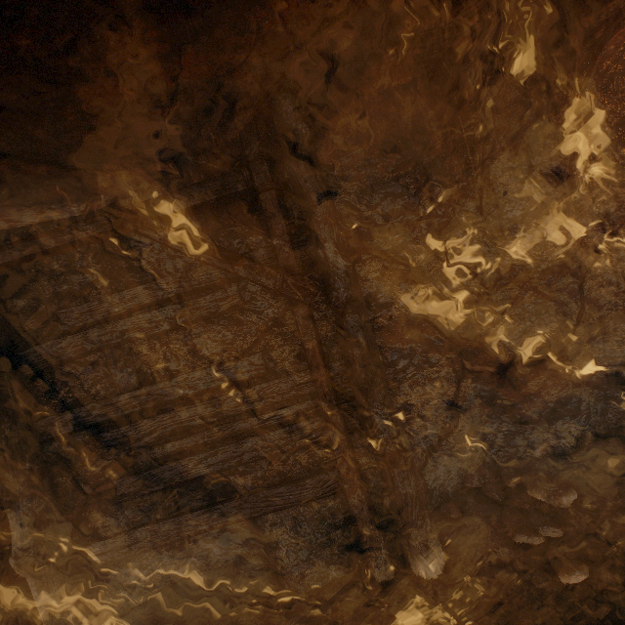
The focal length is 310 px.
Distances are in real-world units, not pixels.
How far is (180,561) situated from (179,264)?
142 inches

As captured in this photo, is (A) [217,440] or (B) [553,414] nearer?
(A) [217,440]

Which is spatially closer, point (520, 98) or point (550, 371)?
point (520, 98)

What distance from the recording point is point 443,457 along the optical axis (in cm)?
376

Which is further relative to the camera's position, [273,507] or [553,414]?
[553,414]

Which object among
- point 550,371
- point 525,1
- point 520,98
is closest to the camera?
point 525,1

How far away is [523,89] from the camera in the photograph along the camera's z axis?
3004 millimetres

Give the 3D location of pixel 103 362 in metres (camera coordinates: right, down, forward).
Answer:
(-2.36, 0.57, 3.53)

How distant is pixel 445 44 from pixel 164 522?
195 inches

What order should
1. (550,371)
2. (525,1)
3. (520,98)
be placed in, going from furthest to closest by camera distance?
(550,371) > (520,98) > (525,1)

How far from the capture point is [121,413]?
3109mm

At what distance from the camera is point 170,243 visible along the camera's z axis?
2746mm

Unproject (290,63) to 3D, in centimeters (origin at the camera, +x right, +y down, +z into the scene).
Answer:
(-18, -204, 257)

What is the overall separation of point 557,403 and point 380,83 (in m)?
4.09

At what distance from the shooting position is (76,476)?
11.5ft

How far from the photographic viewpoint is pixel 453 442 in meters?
3.80

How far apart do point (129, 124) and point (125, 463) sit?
3.48 meters

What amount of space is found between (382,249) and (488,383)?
85.5 inches

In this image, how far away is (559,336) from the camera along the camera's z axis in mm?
3607

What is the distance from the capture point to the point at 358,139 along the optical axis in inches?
131

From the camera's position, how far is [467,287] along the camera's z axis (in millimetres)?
3367

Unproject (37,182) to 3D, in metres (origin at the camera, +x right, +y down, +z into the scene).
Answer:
(-2.63, -1.25, 2.99)

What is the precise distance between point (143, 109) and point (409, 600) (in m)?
4.63
